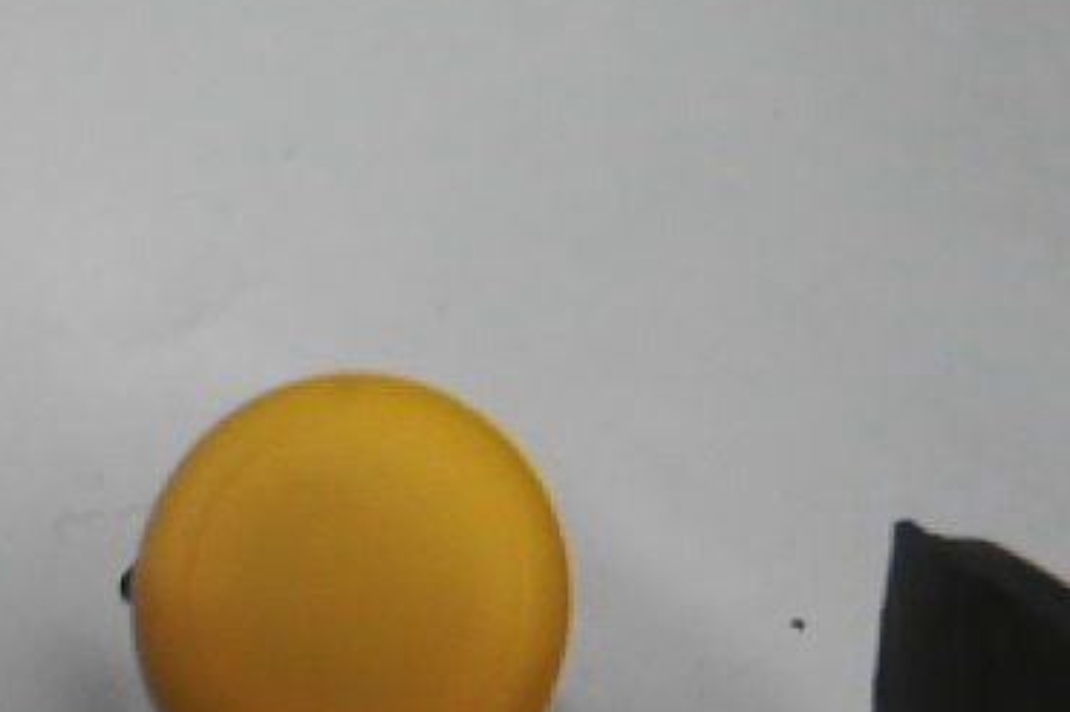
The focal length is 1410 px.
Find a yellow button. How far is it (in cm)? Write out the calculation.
Location: (353, 563)
Edge pixels: (149, 533), (556, 669)
Apparent span = √((556 − 149)² + (669 − 533)²) = 429 px
Physical span ≈ 3.8 cm
Depth = focal length × physical span / apparent span = 1410 × 3.8 / 429 = 12.5 cm
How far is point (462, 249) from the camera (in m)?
0.216
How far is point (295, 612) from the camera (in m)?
0.122
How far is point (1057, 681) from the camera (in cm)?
9.1
